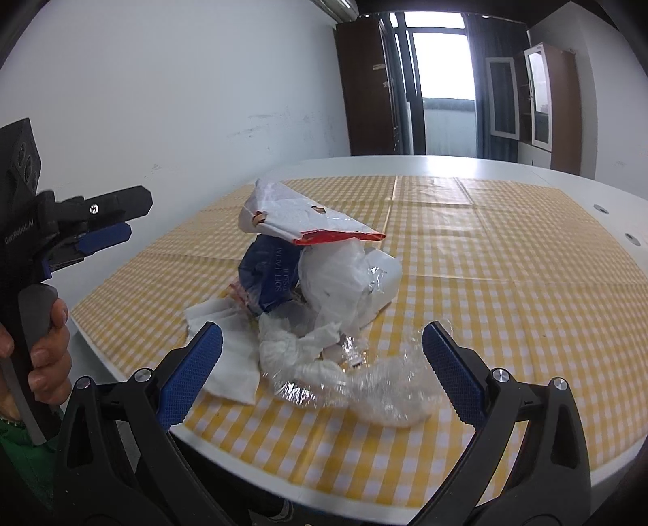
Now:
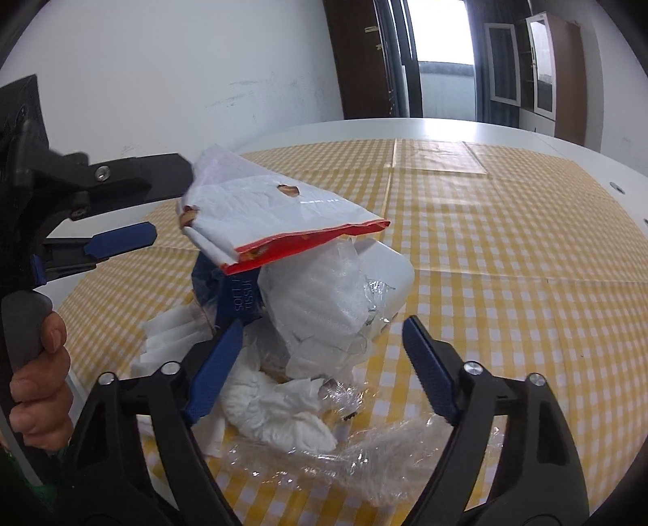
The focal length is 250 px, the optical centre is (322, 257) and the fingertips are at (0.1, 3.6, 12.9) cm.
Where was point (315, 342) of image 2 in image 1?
[338, 296]
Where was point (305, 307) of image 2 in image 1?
[331, 276]
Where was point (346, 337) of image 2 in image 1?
[356, 292]
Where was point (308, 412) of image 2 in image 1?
[329, 353]
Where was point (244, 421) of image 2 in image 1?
[280, 363]
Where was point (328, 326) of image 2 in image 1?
[346, 286]
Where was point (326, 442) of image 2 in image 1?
[341, 376]
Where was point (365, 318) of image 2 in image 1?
[368, 285]
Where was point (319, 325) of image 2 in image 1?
[340, 286]
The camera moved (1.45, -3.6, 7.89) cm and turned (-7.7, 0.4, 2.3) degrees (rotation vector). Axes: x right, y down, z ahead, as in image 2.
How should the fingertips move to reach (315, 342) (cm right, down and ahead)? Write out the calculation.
Same point in image 1: (338, 296)
Lens distortion: small
Corrected for the turn = (338, 296) rotated by (7.7, -0.4, -2.3) degrees = (337, 261)
Parallax in y = 261 - 342 = -81 px
Pixels from centre = 261 - 257 = 4 px
Depth = (focal length * move down - pixels from centre * move ahead) / parallax = (250 * (-3.6) - 4 * 7.89) / (-81) = (-900 - 31.56) / (-81) = -931.56 / (-81) = 11.5 cm
Right of the camera ~ -0.3 cm
Down from the camera ~ 4.1 cm
From the fingertips = (right, down, depth) - fingertips = (-0.3, 4.1, 11.5) - (0.1, 3.6, 12.9) = (-0.4, 0.5, -1.4) cm
If I closed now, would that point be between the fingertips? yes
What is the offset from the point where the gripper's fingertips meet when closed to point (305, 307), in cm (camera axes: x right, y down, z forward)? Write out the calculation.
Same point in image 1: (331, 276)
Lens distortion: small
Corrected for the turn = (331, 276) rotated by (7.7, -0.4, -2.3) degrees = (329, 242)
Parallax in y = 242 - 307 = -65 px
Pixels from centre = 242 - 257 = -15 px
Depth = (focal length * move down - pixels from centre * move ahead) / parallax = (250 * (-3.6) - (-15) * 7.89) / (-65) = (-900 - (-118.35)) / (-65) = -781.65 / (-65) = 12.0 cm
Right of the camera = (x - centre x) * depth / focal length = (305 - 322) * 12.0 / 250 = -0.8 cm
Down from the camera = (y - centre y) * depth / focal length = (307 - 257) * 12.0 / 250 = 2.4 cm
From the fingertips = (right, down, depth) - fingertips = (-0.8, 2.4, 12.0) - (0.1, 3.6, 12.9) = (-0.9, -1.2, -0.9) cm
If I closed now, would that point be between the fingertips? maybe
